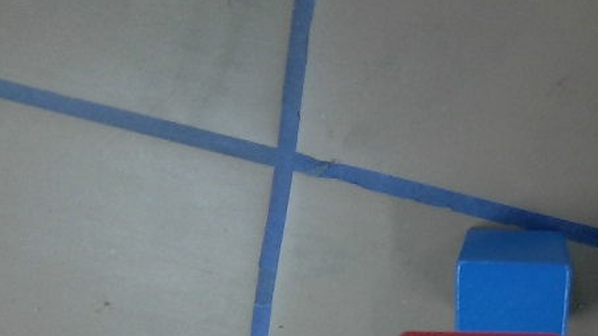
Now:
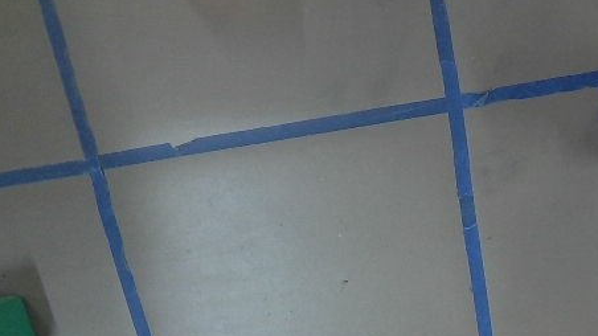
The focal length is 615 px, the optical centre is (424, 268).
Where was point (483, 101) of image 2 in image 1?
[320, 171]
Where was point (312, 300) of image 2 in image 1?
[64, 307]
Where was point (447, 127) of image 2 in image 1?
[269, 184]
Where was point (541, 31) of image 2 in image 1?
[415, 119]
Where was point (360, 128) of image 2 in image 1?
[166, 142]
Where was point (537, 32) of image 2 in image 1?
[409, 119]
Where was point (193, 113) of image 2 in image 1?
out of view
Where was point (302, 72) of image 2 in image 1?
[115, 47]
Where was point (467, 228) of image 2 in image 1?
[259, 304]
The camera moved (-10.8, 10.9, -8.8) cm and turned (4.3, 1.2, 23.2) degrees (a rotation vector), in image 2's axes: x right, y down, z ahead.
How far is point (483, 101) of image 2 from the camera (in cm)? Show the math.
Match in image 1: (320, 171)
Lens distortion: small
With the camera's turn undone = (320, 171) rotated by (-4.3, -1.2, -23.2) degrees = (287, 267)
Shift in x = 287 − 483 = -196 px
Pixels from centre = 287 − 424 = -137 px
Depth = (focal length × move right − pixels from centre × move ahead) ÷ shift = (615 × (-10.8) − (-137) × (-8.8)) ÷ (-196) = (-6642 − 1205.6) ÷ (-196) = -7847.6 ÷ (-196) = 40.0 cm
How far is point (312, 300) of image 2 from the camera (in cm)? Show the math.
Match in image 1: (64, 307)
Lens distortion: small
With the camera's turn undone = (64, 307) rotated by (-4.3, -1.2, -23.2) degrees = (96, 499)
Shift in x = 96 − 312 = -216 px
Pixels from centre = 96 − 424 = -328 px
Depth = (focal length × move right − pixels from centre × move ahead) ÷ shift = (615 × (-10.8) − (-328) × (-8.8)) ÷ (-216) = (-6642 − 2886.4) ÷ (-216) = -9528.4 ÷ (-216) = 44.1 cm
